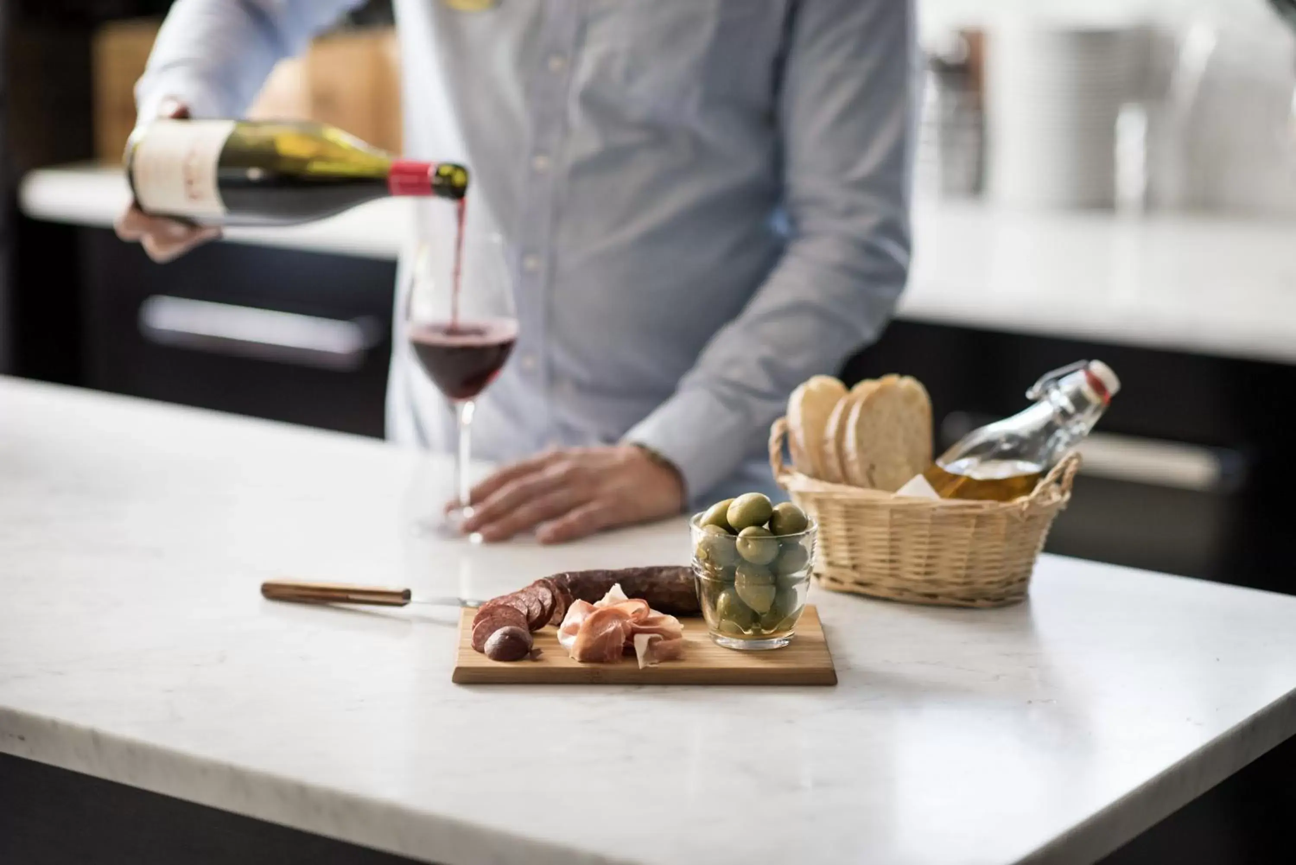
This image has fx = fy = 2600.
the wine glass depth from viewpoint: 7 feet
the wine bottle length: 1 foot
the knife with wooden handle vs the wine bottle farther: The wine bottle
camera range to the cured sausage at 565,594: 6 feet
